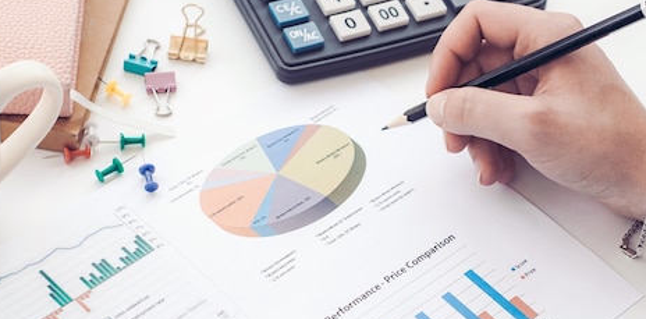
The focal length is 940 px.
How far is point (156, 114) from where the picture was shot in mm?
634

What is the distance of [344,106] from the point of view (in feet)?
2.14

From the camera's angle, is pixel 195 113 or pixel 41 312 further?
pixel 195 113

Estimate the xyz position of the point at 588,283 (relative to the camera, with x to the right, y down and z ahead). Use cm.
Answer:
(16, 8, 57)

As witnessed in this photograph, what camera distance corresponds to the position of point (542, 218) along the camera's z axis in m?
0.60

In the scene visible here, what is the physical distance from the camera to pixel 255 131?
0.63 m

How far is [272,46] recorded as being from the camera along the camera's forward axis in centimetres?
65

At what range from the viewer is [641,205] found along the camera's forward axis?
59 cm

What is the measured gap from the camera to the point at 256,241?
1.89 feet

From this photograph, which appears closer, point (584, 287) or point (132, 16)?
point (584, 287)

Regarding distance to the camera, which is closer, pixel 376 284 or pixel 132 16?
pixel 376 284

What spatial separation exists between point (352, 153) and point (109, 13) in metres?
0.20

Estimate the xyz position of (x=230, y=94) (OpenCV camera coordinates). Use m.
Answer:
(-0.06, -0.05, 0.65)

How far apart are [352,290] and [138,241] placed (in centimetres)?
13

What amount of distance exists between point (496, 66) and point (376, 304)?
200 mm

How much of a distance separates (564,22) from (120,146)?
0.98 feet

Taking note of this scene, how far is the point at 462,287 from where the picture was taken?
56 centimetres

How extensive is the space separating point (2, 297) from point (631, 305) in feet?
1.21

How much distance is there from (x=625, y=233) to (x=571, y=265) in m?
0.05

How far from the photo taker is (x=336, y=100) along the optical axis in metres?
0.65

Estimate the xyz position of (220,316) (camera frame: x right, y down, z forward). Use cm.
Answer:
(-6, 9, 54)
